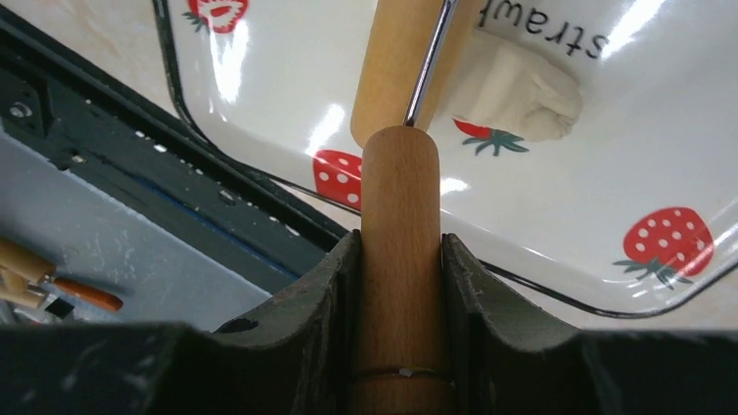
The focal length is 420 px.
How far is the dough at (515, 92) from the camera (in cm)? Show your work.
Physical span ≈ 4.3 cm
Opposite edges: (502, 130), (530, 52)
Span in the image = sqrt((530 - 502)^2 + (130 - 52)^2) = 83 px
Depth = focal length * physical span / span in the image = 420 * 4.3 / 83 = 21.8 cm
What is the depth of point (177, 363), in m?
0.032
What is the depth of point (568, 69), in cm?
20.4
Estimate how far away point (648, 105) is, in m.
0.203
